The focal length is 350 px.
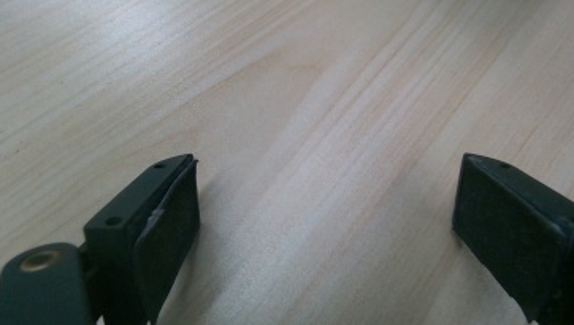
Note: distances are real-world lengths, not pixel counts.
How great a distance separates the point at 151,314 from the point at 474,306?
3.34 inches

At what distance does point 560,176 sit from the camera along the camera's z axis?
0.374ft

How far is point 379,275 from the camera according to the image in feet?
0.329

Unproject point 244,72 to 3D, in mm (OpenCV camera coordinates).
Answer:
(-16, -35, 133)

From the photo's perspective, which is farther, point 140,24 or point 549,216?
point 140,24

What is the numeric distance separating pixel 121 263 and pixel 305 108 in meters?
0.082

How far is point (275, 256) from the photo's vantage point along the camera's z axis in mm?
102

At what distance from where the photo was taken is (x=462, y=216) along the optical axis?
0.094 metres

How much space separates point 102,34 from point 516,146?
0.166m

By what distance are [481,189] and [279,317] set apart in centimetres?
6.2

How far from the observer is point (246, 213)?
0.354ft

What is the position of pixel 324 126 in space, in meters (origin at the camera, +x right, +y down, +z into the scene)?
(0.013, -0.013, 0.122)

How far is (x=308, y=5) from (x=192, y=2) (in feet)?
0.168

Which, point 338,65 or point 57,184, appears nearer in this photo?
point 57,184

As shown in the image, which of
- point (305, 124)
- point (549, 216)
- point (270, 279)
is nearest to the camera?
point (549, 216)

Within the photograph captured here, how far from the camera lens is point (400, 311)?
0.096 m

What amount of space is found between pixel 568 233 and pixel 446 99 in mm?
79

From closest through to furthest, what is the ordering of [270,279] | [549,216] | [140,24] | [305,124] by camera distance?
[549,216] → [270,279] → [305,124] → [140,24]

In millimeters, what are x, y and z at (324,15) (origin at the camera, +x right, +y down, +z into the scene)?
(16, -64, 148)

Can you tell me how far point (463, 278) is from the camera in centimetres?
10.0

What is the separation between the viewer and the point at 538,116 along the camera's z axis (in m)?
0.125

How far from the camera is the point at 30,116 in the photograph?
123mm

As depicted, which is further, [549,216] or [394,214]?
[394,214]
